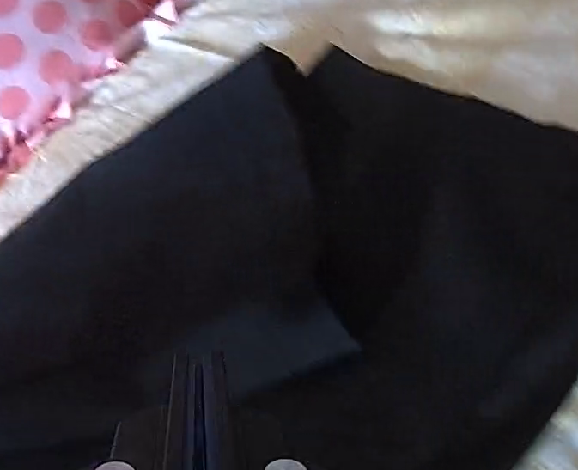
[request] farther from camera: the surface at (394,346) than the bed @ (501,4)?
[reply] no
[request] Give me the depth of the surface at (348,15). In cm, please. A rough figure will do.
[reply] 28
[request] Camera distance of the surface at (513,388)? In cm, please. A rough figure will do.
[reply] 12
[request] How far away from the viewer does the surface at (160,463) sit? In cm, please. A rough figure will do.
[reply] 8
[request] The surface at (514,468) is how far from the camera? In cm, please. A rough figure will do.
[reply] 11
